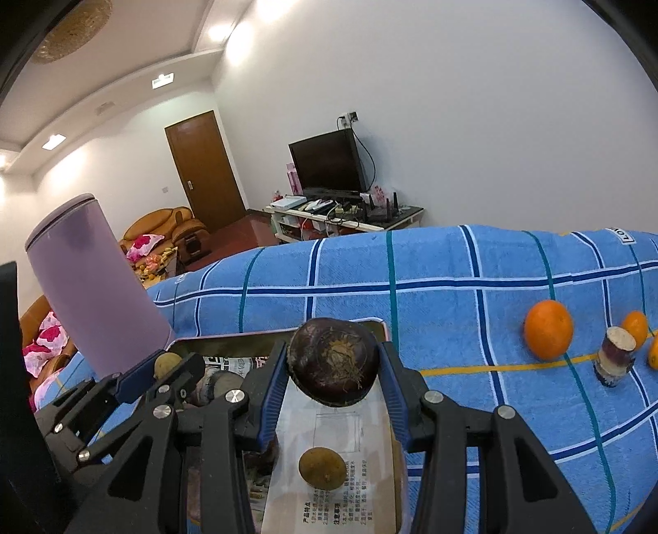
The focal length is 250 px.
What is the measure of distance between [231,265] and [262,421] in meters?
0.261

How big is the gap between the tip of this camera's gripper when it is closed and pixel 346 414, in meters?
0.071

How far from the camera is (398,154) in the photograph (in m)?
1.335

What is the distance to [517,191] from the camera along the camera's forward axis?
87.9 cm

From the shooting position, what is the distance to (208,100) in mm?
3071

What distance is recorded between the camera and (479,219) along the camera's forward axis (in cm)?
113.2

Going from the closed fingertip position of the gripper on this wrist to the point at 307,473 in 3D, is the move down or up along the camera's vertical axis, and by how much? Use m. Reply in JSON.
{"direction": "down", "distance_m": 0.074}

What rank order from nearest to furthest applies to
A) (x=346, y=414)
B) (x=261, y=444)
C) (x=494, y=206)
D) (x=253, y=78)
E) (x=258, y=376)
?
1. (x=261, y=444)
2. (x=258, y=376)
3. (x=346, y=414)
4. (x=494, y=206)
5. (x=253, y=78)

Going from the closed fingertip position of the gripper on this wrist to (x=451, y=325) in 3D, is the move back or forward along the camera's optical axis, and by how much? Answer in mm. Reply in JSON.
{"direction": "forward", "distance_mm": 68}

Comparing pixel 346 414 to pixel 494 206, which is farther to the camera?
pixel 494 206

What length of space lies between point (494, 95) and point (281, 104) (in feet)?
6.274

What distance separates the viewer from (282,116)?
79.27 inches

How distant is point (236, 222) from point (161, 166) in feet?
5.526

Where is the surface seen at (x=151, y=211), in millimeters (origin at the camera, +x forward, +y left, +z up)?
(3174, 2896, 1146)

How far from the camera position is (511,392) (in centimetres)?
13.7

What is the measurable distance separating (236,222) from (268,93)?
2.449m

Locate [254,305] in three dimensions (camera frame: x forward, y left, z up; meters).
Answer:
(0.257, 0.082, -0.023)

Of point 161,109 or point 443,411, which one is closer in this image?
point 443,411

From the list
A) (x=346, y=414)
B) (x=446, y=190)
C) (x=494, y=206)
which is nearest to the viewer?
(x=346, y=414)

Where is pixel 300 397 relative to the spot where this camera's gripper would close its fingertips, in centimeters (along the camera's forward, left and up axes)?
(5.8, 2.6, -5.5)

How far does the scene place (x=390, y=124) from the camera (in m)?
1.247

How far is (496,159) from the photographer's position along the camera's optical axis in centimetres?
88.6

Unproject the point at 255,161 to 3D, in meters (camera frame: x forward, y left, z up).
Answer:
(2.988, 1.024, 1.631)

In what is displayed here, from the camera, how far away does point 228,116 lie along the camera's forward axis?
117.31 inches

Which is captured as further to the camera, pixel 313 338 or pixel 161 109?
pixel 161 109

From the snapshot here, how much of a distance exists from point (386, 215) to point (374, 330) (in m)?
1.234

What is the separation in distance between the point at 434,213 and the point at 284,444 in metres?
1.462
